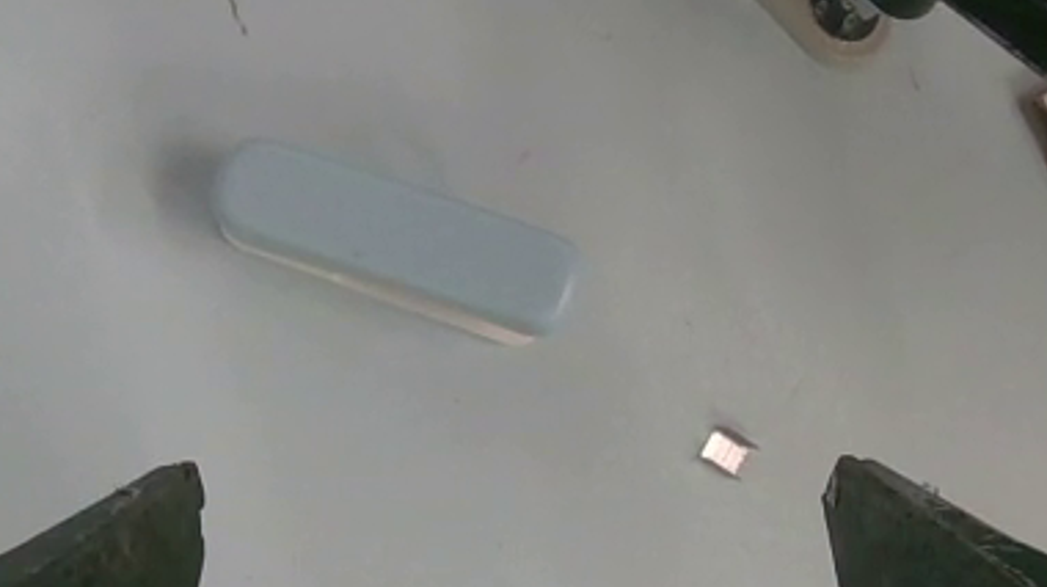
Hey, how wide's the pale grey-blue bar? Give it in cm. Digits only.
3.3

How far does the camera sit from the pale grey-blue bar? Give it in cm. Digits only.
29.1

From the image, estimate how long the pale grey-blue bar really is. Give it in cm. Digits only.
10.1

